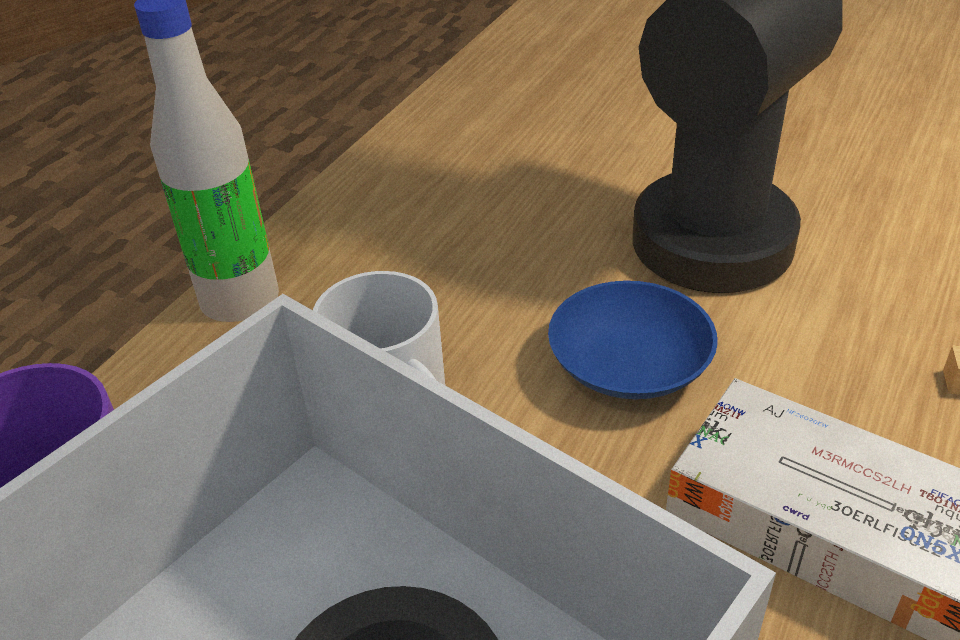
(1) What is the distance between the camera and the bowl at pixel (632,339)? Answer in m. Round it. Leave out the unit.
Solution: 0.68
(2) How far is the bowl at pixel (632,339) away from the bottle at pixel (205,172)? Answer in m. Round it. Leave out the unit.
Solution: 0.31
(3) The spot at (247,243) or the spot at (537,624), farther from camera?
Solution: spot at (247,243)
(4) What's the range from the camera to the bottle at pixel (205,172)? Answer in m. Round it. Leave out the unit.
Solution: 0.63
(5) I want to know how far the spot at (512,561) is from the camera. Answer in m. Round it. Leave out the unit.
Solution: 0.53
